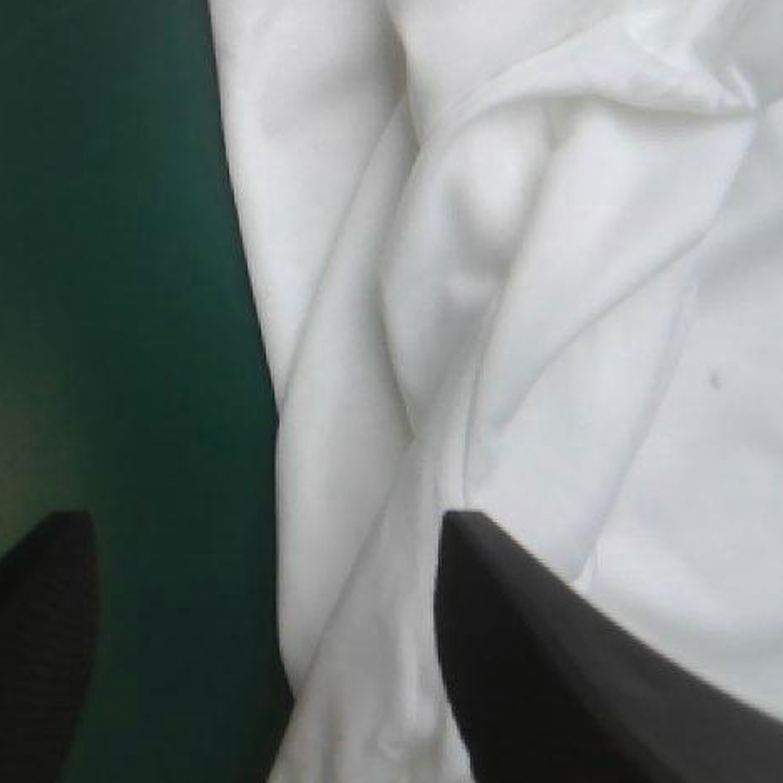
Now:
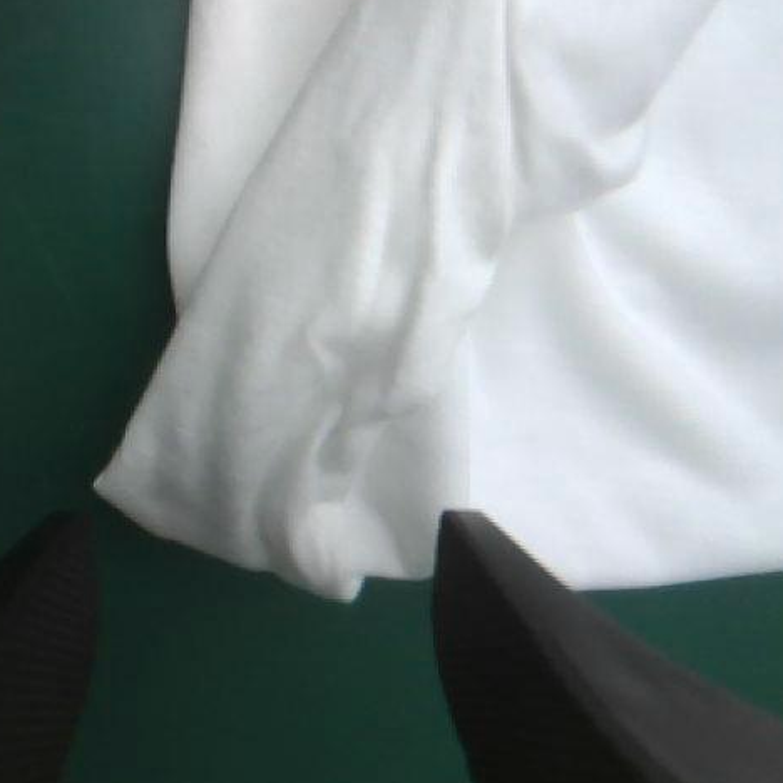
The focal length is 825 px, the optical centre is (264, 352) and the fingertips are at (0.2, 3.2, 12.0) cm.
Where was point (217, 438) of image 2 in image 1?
out of view
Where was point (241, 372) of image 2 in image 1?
[338, 760]
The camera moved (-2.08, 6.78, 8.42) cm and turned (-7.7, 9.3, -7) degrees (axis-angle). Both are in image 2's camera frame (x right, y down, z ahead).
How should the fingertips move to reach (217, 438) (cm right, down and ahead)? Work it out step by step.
Same point in image 1: out of view, so can't triangulate
Depth by eye: about 15.3 cm
Right of the camera = (x - centre x) * depth / focal length = (217 - 264) * 15.3 / 825 = -0.9 cm
Down from the camera = (y - centre y) * depth / focal length = (438 - 352) * 15.3 / 825 = 1.6 cm
Offset = (right, down, depth) - fingertips = (-0.9, 1.6, 15.3) - (0.2, 3.2, 12.0) = (-1.1, -1.6, 3.3) cm
If I closed now, would that point be between the fingertips? no
